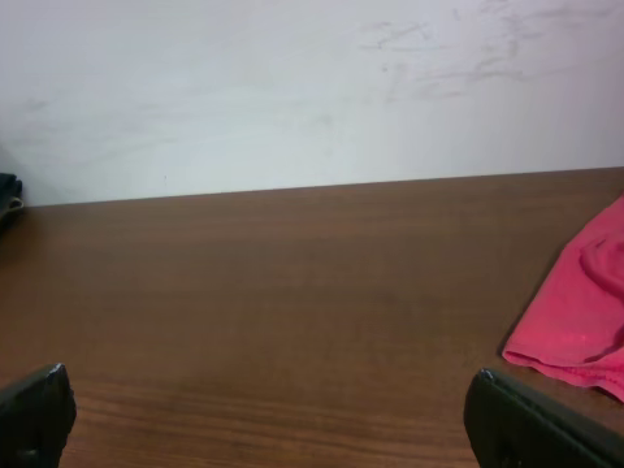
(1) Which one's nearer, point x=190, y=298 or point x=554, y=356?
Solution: point x=554, y=356
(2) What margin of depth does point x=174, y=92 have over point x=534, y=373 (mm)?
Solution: 284
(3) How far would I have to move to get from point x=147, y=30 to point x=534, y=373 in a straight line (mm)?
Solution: 586
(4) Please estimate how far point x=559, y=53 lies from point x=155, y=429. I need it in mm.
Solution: 583
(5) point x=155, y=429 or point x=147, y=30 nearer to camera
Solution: point x=155, y=429
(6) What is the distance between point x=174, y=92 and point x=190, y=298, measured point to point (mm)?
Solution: 325
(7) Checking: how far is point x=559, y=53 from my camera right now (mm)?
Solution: 524
